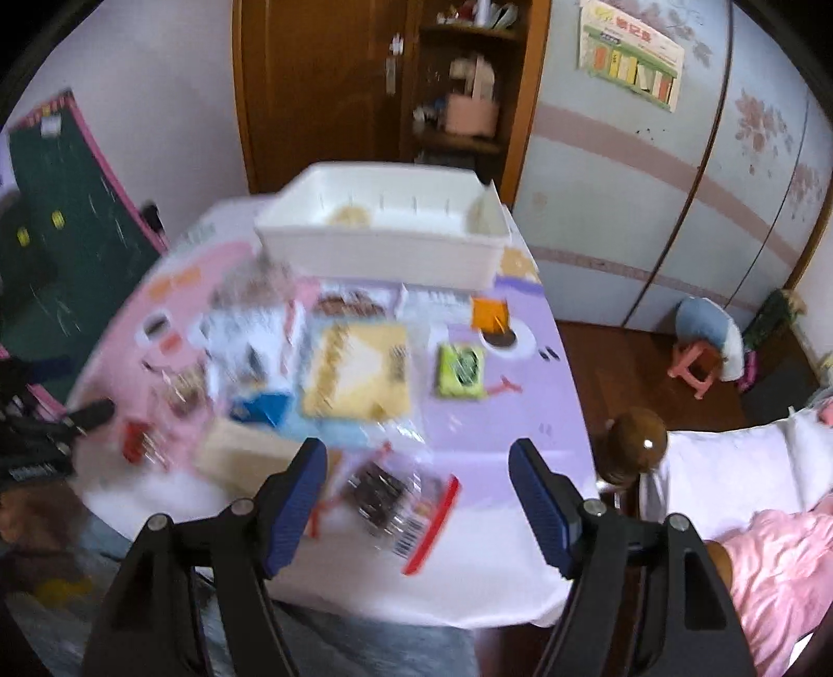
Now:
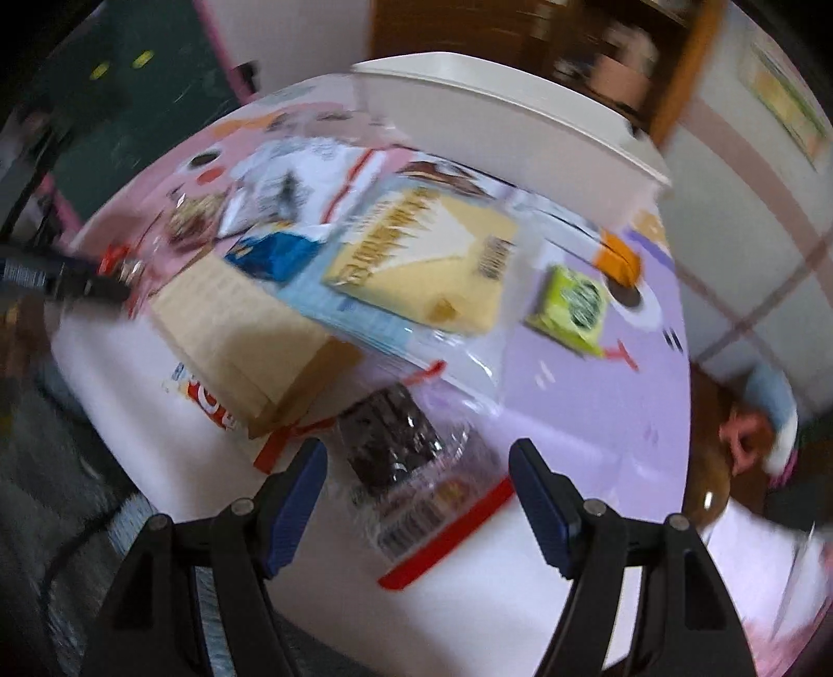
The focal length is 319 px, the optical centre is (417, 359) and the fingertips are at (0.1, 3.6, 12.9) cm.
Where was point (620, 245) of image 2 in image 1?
[487, 303]
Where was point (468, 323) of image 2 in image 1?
[394, 414]
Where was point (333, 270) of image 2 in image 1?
[305, 407]
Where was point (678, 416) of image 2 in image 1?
[567, 407]
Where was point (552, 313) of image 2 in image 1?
[446, 383]
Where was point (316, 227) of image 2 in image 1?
[281, 381]
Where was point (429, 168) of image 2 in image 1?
[336, 303]
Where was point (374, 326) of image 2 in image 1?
[342, 432]
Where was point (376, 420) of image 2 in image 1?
[365, 486]
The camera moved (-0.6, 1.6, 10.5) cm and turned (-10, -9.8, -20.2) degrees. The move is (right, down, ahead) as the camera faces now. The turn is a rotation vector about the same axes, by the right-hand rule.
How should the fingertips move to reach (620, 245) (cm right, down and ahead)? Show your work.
In image 1: (487, 303)
Lens distortion: too large to triangulate
Depth by eye ≈ 21.6 cm
Right of the camera ≈ 17.0 cm
Down from the camera ≈ -9.6 cm
Offset = (right, down, depth) - fingertips = (17.0, -9.6, 21.6) - (0.1, 3.6, 12.9) = (16.9, -13.2, 8.7) cm
Between the fingers? no
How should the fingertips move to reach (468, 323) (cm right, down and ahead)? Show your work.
In image 1: (394, 414)
Lens distortion: small
With the camera's turn undone = (394, 414) rotated by (10, 9.8, 20.2) degrees = (440, 357)
Parallax in y = 357 - 323 = 34 px
Pixels from centre = 357 - 359 = -2 px
Depth = (focal length × move down - pixels from centre × move ahead) / parallax = (319 × 1.6 - (-2) × 10.5) / 34 = (510.4 - (-21)) / 34 = 531.4 / 34 = 15.6 cm
Right of the camera = (x - centre x) × depth / focal length = (468 - 417) × 15.6 / 319 = 2.5 cm
Down from the camera = (y - centre y) × depth / focal length = (323 - 359) × 15.6 / 319 = -1.8 cm
Offset = (right, down, depth) - fingertips = (2.5, -1.8, 15.6) - (0.1, 3.6, 12.9) = (2.4, -5.4, 2.7) cm
Between the fingers? no
